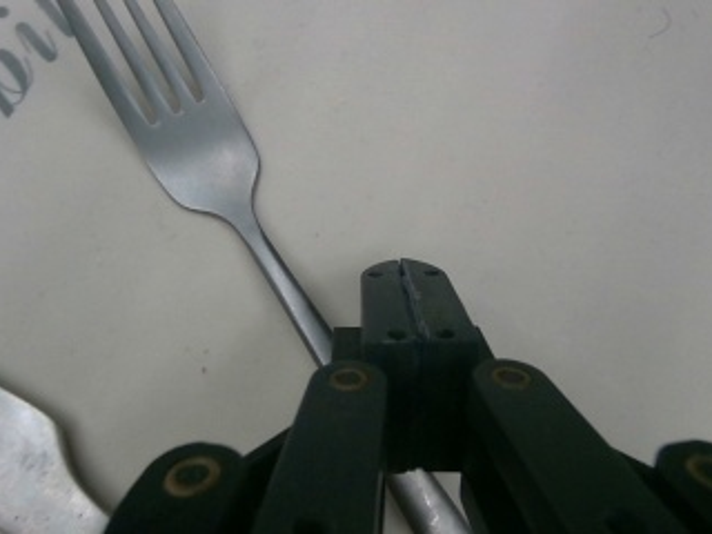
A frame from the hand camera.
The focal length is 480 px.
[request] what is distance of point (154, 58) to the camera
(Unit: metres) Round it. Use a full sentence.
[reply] In this image, the depth of point (154, 58) is roughly 0.12 m.
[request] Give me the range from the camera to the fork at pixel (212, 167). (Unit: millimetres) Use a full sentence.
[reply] The depth of the fork at pixel (212, 167) is 114 mm.
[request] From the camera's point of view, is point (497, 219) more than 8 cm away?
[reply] yes
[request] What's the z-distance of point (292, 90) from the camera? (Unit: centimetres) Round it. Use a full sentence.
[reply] The estimated depth of point (292, 90) from the camera is 12 cm.
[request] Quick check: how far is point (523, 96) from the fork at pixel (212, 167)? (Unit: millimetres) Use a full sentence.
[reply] Going straight from point (523, 96) to the fork at pixel (212, 167) covers 84 mm.
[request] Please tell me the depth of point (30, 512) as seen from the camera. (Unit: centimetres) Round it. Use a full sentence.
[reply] In this image, the depth of point (30, 512) is roughly 10 cm.
